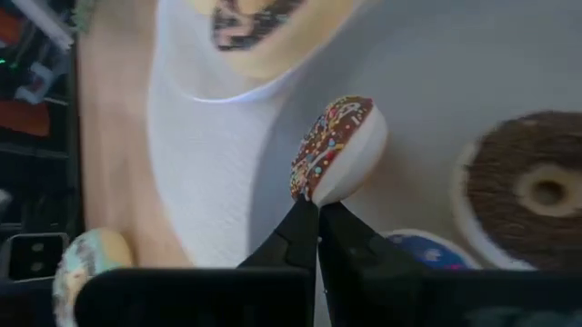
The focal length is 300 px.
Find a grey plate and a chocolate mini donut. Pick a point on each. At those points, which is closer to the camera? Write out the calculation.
Grey plate: at (461, 64), depth ≈ 11.5 cm
Chocolate mini donut: at (342, 146), depth ≈ 9.4 cm
Compare the depths: 9.4 < 11.5
Closer: chocolate mini donut
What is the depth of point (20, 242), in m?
0.26
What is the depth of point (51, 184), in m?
0.32
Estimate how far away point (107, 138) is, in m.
0.30
